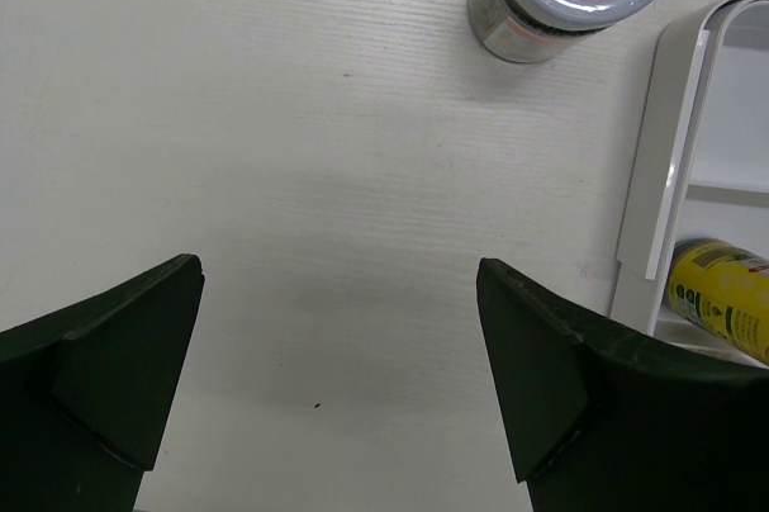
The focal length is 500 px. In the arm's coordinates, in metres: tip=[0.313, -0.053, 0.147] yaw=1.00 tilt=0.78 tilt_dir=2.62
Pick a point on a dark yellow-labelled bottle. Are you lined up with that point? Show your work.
Dark yellow-labelled bottle: at (716, 280)
Going straight down, the gripper lands at: (358, 216)
Gap right in the picture ≈ 0.163 m
Gap up in the picture ≈ -0.021 m
Picture right, in the arm's axes = (cos(yaw), sin(yaw)) = (cos(1.00), sin(1.00)) = (0.540, 0.841)
Picture up, in the arm's axes = (-sin(yaw), cos(yaw)) = (-0.841, 0.540)
Move = gap right · picture right + gap up · picture up = 0.163 · (0.540, 0.841) + (-0.021) · (-0.841, 0.540) = (0.106, 0.126) m
Goal = tip + move = (0.313, -0.053) + (0.106, 0.126) = (0.419, 0.073) m
Length of the move = √(0.106² + 0.126²) = 0.165 m
Lined up (within 0.02 m)? 0.165 ≥ 0.02, so no
